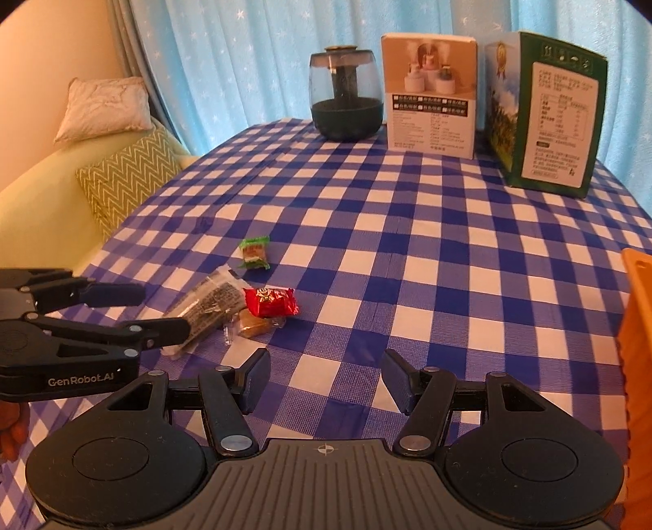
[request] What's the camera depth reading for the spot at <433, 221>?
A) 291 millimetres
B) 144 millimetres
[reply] A
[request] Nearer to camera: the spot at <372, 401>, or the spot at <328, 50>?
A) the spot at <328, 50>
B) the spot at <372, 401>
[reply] B
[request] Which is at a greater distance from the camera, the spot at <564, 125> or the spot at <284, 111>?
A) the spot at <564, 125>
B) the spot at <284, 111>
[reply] B
